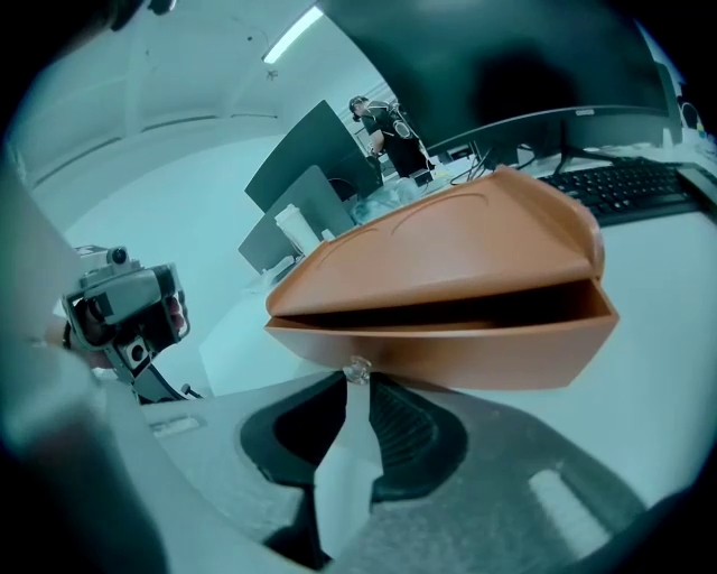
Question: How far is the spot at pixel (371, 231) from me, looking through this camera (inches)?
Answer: 7.5 inches

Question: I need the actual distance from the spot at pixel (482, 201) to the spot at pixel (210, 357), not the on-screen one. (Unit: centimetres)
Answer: 77.3 centimetres

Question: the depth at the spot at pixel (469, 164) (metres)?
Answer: 0.509 metres

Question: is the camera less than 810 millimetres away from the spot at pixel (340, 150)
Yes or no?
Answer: yes

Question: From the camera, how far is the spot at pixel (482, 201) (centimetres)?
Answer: 10.0 centimetres

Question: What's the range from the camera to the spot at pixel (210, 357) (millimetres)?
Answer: 450 millimetres

